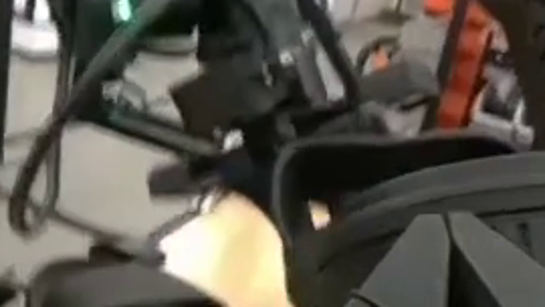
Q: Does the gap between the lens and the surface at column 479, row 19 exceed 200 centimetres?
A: yep
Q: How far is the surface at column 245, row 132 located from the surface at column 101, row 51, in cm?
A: 8.7
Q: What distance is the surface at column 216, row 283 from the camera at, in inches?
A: 22.8
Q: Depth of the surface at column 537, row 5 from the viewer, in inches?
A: 19.9
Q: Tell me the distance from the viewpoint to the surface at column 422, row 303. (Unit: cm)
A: 7.0
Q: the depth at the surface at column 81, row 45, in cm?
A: 37.7
